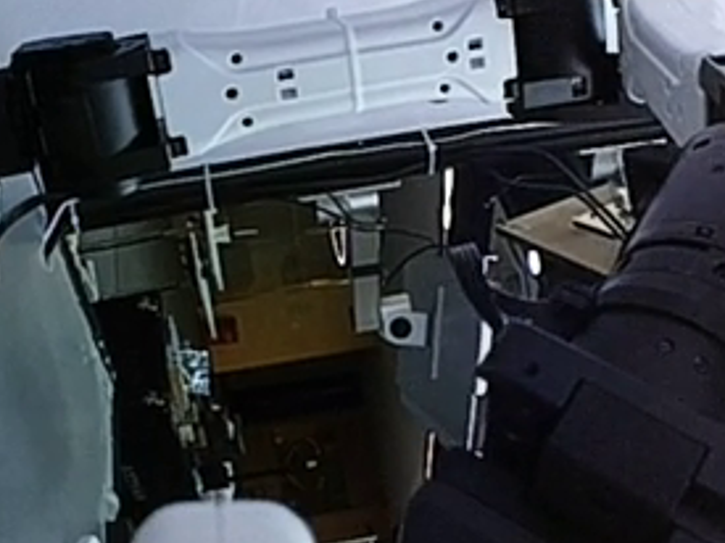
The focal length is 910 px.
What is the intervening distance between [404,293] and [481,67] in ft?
1.620

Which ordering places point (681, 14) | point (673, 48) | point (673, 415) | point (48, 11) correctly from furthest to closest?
1. point (48, 11)
2. point (681, 14)
3. point (673, 48)
4. point (673, 415)

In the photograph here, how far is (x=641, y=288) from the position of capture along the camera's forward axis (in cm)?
20.1

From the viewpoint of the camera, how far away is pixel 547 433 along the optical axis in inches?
6.57

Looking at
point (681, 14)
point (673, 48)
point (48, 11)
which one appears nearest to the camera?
point (673, 48)

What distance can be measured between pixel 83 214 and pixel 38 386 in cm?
19.6

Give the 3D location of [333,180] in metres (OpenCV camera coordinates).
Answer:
(-0.026, -0.082, 0.818)

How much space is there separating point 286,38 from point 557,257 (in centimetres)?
49.6

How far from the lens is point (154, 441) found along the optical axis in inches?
139.58

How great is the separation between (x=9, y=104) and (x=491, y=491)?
1.230 feet

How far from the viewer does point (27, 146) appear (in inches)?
18.21

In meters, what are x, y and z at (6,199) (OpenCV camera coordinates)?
(-0.258, -0.054, 0.622)

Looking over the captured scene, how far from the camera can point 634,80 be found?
43.1 cm

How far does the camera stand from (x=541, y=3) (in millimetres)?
473

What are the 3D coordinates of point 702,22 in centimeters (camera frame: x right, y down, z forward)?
(16.6, -11.8, 40.7)

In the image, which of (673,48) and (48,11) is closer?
(673,48)

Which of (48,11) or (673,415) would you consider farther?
(48,11)

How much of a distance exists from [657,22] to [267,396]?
459.8 centimetres

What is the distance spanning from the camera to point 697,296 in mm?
194

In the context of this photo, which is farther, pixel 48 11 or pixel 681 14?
pixel 48 11

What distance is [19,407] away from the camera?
59.7 cm

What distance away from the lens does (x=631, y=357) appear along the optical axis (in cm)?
18.9

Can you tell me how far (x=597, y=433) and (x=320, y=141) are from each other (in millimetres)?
661
